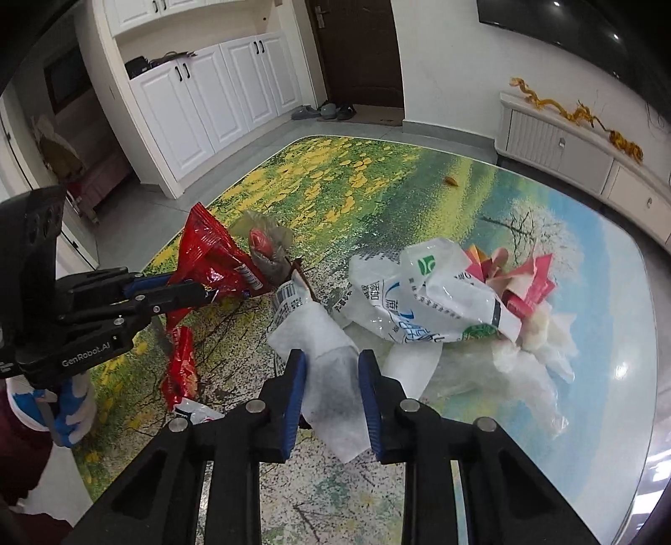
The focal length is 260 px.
Relative to the camera, the white plastic bag at (428, 294) sits at a depth of 12.0 cm.
The distance from the camera to the small brown scrap at (451, 181) is 24.8 cm.
The segment joining the white paper towel at (323, 348) and the white plastic bag at (428, 294) has a length of 5.8 cm.
From the lens, the white paper towel at (323, 348) is about 12.6 cm away.
